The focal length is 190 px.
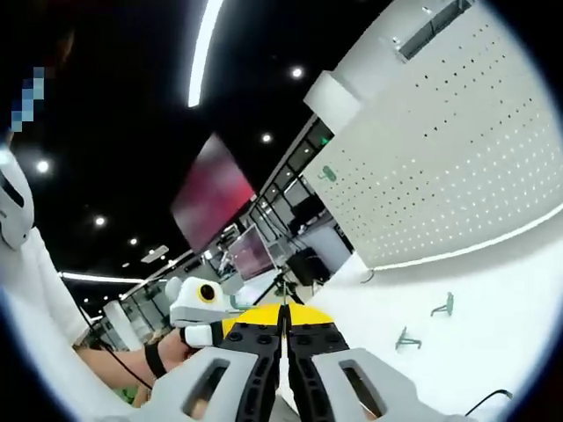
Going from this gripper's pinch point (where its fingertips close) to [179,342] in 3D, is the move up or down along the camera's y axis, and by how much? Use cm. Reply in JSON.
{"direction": "down", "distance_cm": 9.4}

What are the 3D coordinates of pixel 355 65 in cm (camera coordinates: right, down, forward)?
(106.6, -226.6, 192.4)

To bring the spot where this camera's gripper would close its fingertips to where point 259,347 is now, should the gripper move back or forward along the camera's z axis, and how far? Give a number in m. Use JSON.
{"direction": "back", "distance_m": 0.064}

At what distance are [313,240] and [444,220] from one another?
2.399 metres

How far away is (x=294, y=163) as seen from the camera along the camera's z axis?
4.660m

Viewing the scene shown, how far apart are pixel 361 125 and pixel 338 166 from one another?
0.127 m

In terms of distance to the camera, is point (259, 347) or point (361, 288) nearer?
point (259, 347)

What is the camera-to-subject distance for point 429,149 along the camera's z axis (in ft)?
0.785

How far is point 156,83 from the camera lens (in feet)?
3.920

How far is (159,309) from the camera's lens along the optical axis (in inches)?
171.88

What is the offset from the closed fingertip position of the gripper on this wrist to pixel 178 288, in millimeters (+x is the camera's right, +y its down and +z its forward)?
(-153, 40, 78)

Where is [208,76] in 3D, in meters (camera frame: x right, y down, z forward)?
(-0.911, -1.708, 1.626)

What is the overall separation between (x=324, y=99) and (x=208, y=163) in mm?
2498

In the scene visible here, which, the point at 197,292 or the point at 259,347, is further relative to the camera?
the point at 197,292

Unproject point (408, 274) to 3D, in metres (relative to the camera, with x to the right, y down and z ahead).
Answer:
(0.301, 0.140, 0.362)

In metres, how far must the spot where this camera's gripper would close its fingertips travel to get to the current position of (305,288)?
2.903

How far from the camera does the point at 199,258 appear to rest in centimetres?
524.1

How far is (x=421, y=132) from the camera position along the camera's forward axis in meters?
0.234

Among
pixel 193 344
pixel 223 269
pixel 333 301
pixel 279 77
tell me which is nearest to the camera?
pixel 193 344

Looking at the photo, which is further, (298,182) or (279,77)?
(298,182)

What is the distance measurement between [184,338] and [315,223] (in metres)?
2.846

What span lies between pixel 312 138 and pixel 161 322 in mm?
6813

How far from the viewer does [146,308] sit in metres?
4.176

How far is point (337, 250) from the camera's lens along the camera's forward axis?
239.7 cm

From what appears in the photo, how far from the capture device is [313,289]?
99.84 inches

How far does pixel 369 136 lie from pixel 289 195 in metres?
4.784

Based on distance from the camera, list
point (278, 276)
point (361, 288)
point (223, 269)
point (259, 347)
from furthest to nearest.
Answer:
1. point (223, 269)
2. point (278, 276)
3. point (361, 288)
4. point (259, 347)
